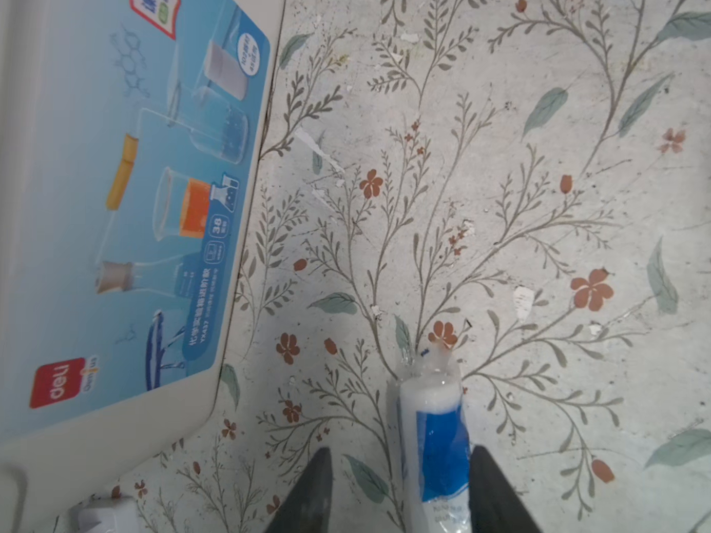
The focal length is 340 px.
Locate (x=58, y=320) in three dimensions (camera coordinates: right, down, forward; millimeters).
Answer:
(-105, 18, 138)

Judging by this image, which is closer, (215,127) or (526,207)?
(526,207)

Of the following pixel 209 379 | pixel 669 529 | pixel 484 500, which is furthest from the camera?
pixel 209 379

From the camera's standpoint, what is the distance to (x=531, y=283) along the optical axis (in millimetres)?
159

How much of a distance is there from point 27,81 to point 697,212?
0.805 ft

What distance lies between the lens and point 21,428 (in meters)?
0.136

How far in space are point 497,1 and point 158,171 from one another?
178 mm

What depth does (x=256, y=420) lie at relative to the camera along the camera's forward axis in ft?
0.743

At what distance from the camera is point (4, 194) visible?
117mm

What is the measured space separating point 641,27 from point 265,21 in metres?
0.189

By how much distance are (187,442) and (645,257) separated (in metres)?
0.291

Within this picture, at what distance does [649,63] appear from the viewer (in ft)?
0.458

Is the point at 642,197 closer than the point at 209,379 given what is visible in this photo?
Yes

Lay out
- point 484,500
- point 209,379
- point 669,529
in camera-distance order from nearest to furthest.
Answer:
1. point 484,500
2. point 669,529
3. point 209,379

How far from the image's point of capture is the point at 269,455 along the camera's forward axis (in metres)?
0.222

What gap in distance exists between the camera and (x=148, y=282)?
16.7cm

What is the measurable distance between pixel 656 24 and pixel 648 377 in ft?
0.484

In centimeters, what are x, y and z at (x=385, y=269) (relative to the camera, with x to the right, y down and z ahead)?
(1.8, 0.2, 19.2)

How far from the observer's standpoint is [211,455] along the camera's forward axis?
0.241 m

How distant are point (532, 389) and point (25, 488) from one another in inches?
8.16

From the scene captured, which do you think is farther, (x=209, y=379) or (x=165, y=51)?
(x=209, y=379)

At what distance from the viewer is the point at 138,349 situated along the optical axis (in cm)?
17.1

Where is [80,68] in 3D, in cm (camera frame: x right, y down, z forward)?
(-8.9, -6.1, 12.7)
